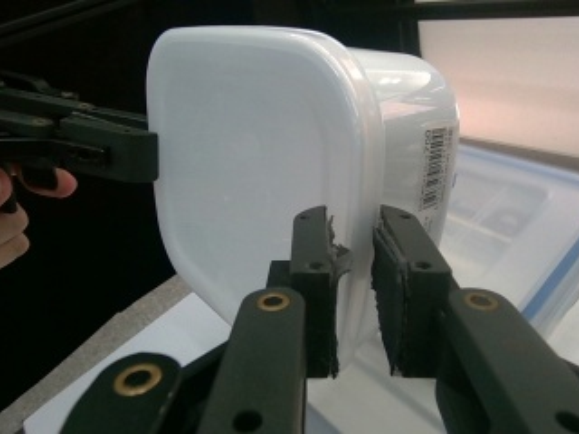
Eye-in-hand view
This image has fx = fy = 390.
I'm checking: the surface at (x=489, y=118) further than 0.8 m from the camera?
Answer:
yes
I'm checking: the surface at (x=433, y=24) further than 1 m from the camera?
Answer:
yes
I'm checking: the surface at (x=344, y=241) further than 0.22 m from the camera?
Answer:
no
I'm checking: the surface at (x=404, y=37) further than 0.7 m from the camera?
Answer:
yes
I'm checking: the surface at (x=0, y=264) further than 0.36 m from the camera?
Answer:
no
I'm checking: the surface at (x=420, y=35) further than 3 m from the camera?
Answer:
no
